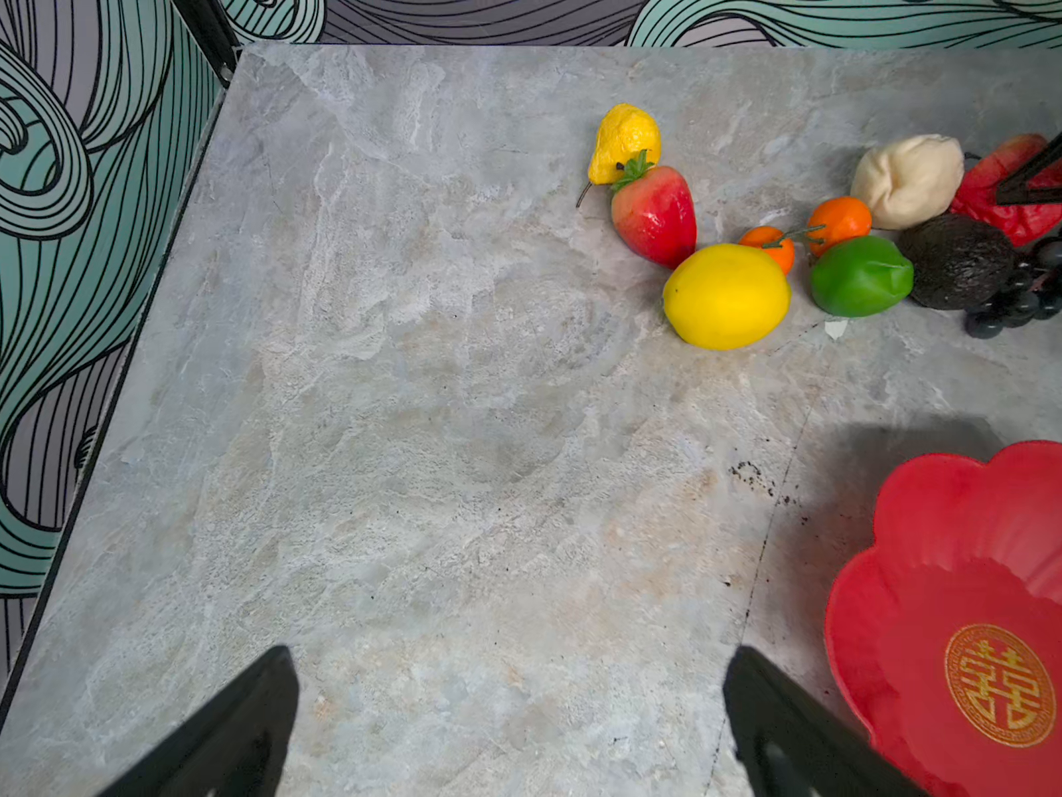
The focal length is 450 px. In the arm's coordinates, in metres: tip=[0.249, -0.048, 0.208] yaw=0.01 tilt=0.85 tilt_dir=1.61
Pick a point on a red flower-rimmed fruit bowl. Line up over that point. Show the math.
Red flower-rimmed fruit bowl: at (990, 623)
Where the gripper would land: (515, 625)
Gap right in the image: about 0.293 m
Gap up in the image: about -0.002 m
Image right, in the arm's axes = (cos(yaw), sin(yaw)) = (cos(0.01), sin(0.01)) = (1.000, 0.010)
Image up, in the arm's axes = (-sin(yaw), cos(yaw)) = (-0.010, 1.000)
Move = gap right * image right + gap up * image up = 0.293 * (1.000, 0.010) + (-0.002) * (-0.010, 1.000) = (0.293, 0.001) m
New position = tip + move = (0.249, -0.048) + (0.293, 0.001) = (0.542, -0.047) m
Length of the move = sqrt(0.293^2 + 0.001^2) = 0.293 m
Lined up before moving (within 0.02 m)? 0.293 >= 0.02, so no
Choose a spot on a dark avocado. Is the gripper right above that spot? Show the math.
Dark avocado: at (959, 250)
Where the gripper would land: (515, 625)
Gap right in the image: about 0.316 m
Gap up in the image: about 0.224 m
Image right, in the arm's axes = (cos(yaw), sin(yaw)) = (cos(0.01), sin(0.01)) = (1.000, 0.010)
Image up, in the arm's axes = (-sin(yaw), cos(yaw)) = (-0.010, 1.000)
Move = gap right * image right + gap up * image up = 0.316 * (1.000, 0.010) + 0.224 * (-0.010, 1.000) = (0.314, 0.227) m
New position = tip + move = (0.249, -0.048) + (0.314, 0.227) = (0.563, 0.179) m
Length of the move = sqrt(0.314^2 + 0.227^2) = 0.387 m
Lined up (within 0.02 m)? 0.387 >= 0.02, so no
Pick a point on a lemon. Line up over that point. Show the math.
Lemon: at (729, 289)
Where the gripper would land: (515, 625)
Gap right in the image: about 0.146 m
Gap up in the image: about 0.193 m
Image right, in the arm's axes = (cos(yaw), sin(yaw)) = (cos(0.01), sin(0.01)) = (1.000, 0.010)
Image up, in the arm's axes = (-sin(yaw), cos(yaw)) = (-0.010, 1.000)
Move = gap right * image right + gap up * image up = 0.146 * (1.000, 0.010) + 0.193 * (-0.010, 1.000) = (0.144, 0.194) m
New position = tip + move = (0.249, -0.048) + (0.144, 0.194) = (0.393, 0.146) m
Length of the move = sqrt(0.144^2 + 0.194^2) = 0.242 m
Lined up before moving (within 0.02 m)? 0.242 >= 0.02, so no
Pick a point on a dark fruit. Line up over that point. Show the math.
Dark fruit: at (986, 325)
Where the gripper would land: (515, 625)
Gap right in the image: about 0.352 m
Gap up in the image: about 0.187 m
Image right, in the arm's axes = (cos(yaw), sin(yaw)) = (cos(0.01), sin(0.01)) = (1.000, 0.010)
Image up, in the arm's axes = (-sin(yaw), cos(yaw)) = (-0.010, 1.000)
Move = gap right * image right + gap up * image up = 0.352 * (1.000, 0.010) + 0.187 * (-0.010, 1.000) = (0.350, 0.191) m
New position = tip + move = (0.249, -0.048) + (0.350, 0.191) = (0.599, 0.143) m
Length of the move = sqrt(0.350^2 + 0.191^2) = 0.399 m
Lined up before moving (within 0.02 m)? 0.399 >= 0.02, so no
